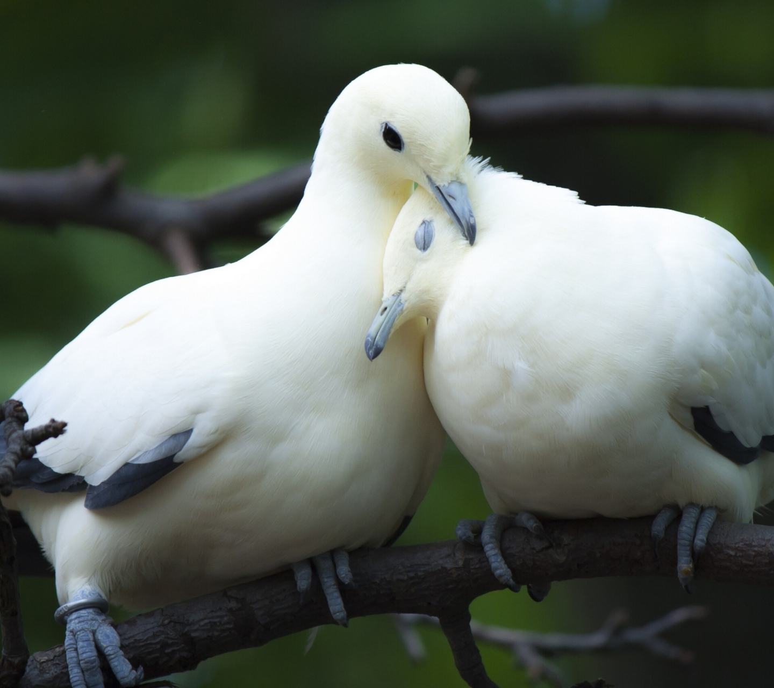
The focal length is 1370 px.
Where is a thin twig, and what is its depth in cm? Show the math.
Pixel: (563, 643)
Opposite edges: (405, 643), (704, 615)
Span in pixels = √((704 - 405)² + (643 - 615)²) = 300 px
True span ≈ 12.0 cm
Depth = focal length · true span / span in pixels = 1370 · 12.0 / 300 = 54.8 cm
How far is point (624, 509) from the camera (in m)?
0.36
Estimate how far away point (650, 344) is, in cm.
34.3
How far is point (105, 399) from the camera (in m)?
0.37
